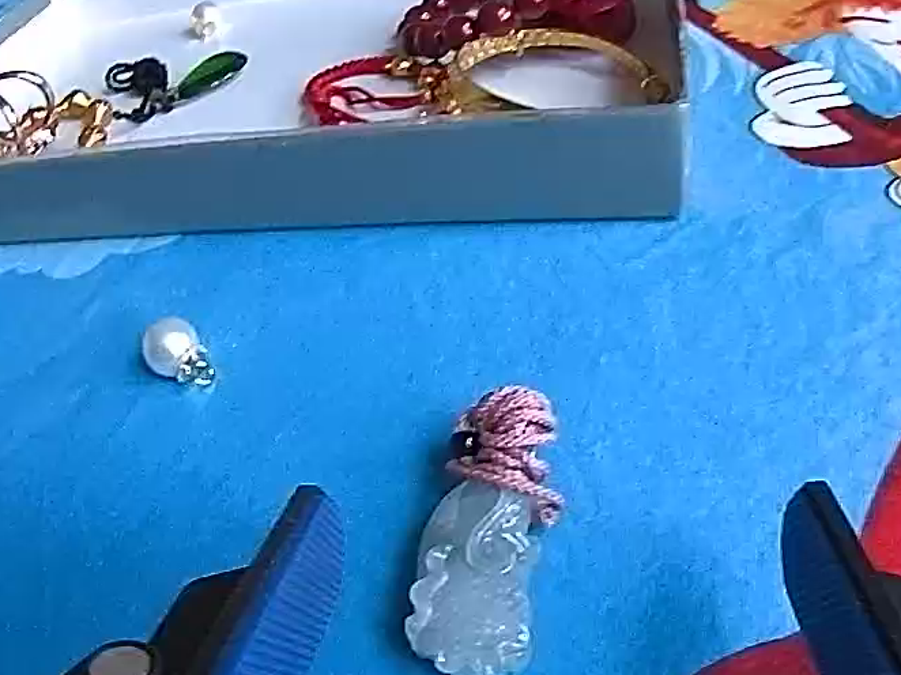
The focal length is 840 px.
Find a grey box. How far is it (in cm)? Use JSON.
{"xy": [286, 185], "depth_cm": 20.6}
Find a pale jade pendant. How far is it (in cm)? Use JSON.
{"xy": [474, 595], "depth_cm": 13.1}
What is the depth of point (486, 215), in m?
0.211
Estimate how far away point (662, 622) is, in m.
0.136
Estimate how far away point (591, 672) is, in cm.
13.0
